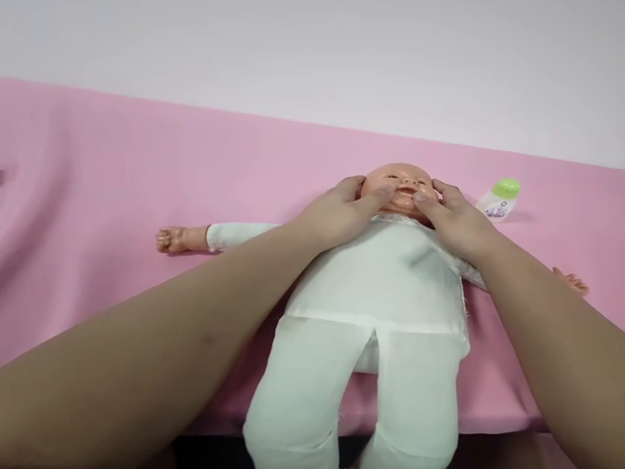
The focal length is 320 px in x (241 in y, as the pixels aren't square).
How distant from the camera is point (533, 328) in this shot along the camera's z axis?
254 millimetres

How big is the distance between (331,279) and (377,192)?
0.426 ft

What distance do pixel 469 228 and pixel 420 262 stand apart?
0.070 m

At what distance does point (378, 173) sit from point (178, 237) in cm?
25.4

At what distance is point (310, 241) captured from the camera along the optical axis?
0.309m

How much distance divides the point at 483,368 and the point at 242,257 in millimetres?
253

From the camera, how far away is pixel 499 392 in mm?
263

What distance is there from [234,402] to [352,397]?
0.288 ft

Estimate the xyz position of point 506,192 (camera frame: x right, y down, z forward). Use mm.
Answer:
(294, -83, 426)

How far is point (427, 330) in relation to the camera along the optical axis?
0.823 feet

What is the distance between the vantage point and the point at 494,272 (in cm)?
28.4

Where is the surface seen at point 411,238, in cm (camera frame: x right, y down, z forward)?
(10.7, 0.6, 32.8)

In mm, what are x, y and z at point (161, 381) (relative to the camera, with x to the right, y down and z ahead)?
(-90, 121, 243)

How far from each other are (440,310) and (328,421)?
0.420ft

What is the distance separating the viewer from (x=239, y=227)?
1.267 feet

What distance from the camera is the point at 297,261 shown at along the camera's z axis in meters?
0.311

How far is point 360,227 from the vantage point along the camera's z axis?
327mm

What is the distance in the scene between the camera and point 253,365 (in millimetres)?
281
